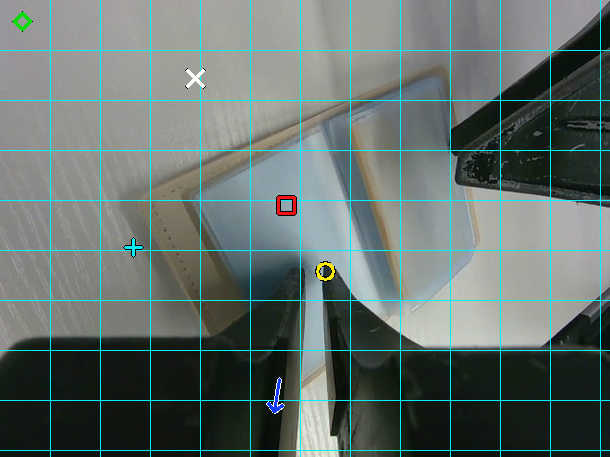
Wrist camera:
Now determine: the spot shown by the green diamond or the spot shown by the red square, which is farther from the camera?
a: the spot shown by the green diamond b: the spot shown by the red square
b

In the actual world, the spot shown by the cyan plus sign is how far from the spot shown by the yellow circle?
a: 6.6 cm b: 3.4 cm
a

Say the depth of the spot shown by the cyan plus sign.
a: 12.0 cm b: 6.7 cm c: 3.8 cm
a

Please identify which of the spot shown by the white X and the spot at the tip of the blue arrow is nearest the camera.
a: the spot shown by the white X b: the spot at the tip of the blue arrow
b

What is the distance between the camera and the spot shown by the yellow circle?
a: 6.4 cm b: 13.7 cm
b

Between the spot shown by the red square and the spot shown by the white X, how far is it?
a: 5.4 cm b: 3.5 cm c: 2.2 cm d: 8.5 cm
a

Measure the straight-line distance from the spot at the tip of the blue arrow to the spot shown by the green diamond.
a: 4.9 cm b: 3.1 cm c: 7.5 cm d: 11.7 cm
d

